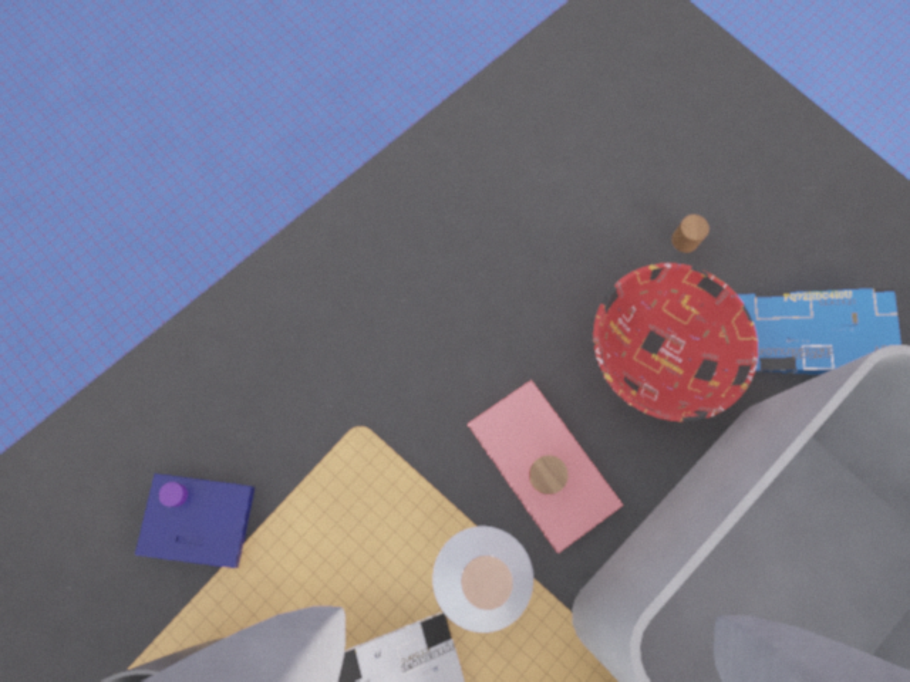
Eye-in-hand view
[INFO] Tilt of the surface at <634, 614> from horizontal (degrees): 89 degrees
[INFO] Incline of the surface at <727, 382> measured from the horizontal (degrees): 57 degrees
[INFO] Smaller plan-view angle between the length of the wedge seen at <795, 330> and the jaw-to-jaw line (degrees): 2 degrees
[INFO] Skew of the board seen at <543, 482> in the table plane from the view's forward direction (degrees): 36 degrees
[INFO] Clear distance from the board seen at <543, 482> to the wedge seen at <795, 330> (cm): 16 cm
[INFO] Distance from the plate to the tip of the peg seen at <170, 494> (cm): 1 cm
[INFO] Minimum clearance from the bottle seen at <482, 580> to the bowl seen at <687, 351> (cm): 14 cm
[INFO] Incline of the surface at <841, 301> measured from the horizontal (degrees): 17 degrees
